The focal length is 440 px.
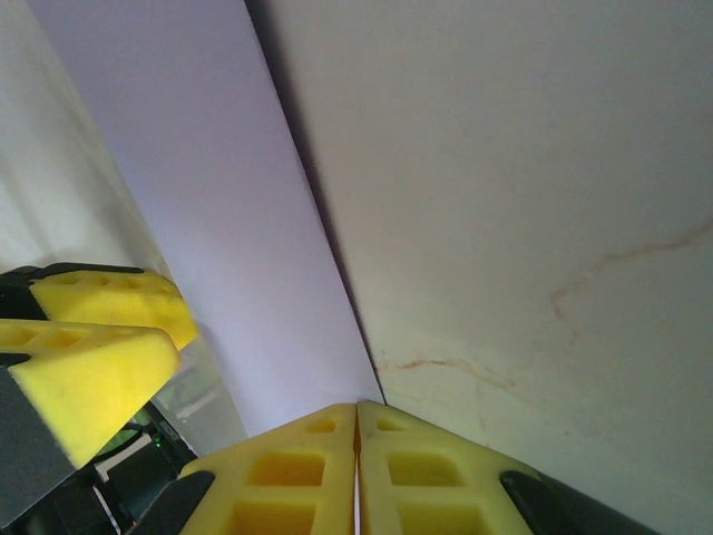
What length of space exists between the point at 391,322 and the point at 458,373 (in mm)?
14

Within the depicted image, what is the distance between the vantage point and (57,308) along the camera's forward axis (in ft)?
0.53

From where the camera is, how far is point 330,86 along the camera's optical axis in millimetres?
59

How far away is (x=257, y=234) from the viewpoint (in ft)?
0.30

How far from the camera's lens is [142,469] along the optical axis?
0.42m

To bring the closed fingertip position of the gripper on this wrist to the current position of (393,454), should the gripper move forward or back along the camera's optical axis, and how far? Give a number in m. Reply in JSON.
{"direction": "back", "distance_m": 0.023}

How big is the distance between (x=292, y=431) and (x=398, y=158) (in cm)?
5.0

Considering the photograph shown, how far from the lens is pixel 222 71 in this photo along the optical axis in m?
0.07

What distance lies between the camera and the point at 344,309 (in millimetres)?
82

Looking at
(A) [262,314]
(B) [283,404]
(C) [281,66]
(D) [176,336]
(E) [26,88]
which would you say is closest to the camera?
(C) [281,66]

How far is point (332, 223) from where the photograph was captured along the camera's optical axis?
0.07 metres

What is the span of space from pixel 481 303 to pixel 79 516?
0.46 m

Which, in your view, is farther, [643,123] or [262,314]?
[262,314]

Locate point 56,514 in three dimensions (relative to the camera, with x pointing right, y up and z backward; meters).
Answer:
(-0.253, -0.210, -0.369)

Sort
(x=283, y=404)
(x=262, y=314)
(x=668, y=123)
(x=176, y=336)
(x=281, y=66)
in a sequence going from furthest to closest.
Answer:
(x=176, y=336), (x=283, y=404), (x=262, y=314), (x=281, y=66), (x=668, y=123)

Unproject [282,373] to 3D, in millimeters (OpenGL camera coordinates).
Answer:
(-20, -29, -121)

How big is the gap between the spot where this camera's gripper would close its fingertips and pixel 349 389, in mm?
8

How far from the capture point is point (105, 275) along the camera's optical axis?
176 millimetres

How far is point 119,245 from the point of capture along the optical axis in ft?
0.68

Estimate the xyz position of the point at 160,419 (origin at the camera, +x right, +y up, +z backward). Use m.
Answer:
(-0.203, -0.160, -0.457)

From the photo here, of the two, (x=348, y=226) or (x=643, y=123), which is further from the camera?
(x=348, y=226)

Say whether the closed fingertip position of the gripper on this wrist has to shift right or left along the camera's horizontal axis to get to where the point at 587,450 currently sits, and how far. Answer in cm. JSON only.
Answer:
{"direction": "right", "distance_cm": 2.8}

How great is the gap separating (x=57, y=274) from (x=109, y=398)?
0.252ft

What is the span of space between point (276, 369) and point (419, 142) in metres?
0.09

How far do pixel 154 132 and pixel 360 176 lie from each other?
0.07m

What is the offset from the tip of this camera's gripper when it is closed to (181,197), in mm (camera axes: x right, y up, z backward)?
(-47, 52, -21)

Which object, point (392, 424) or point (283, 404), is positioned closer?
point (392, 424)
